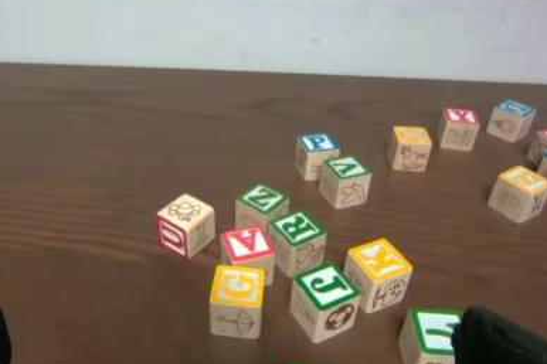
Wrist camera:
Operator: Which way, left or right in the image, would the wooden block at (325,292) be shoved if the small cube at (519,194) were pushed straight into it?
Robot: left
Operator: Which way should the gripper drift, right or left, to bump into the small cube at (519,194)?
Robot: right
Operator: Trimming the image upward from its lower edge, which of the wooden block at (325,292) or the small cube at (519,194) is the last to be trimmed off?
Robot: the small cube
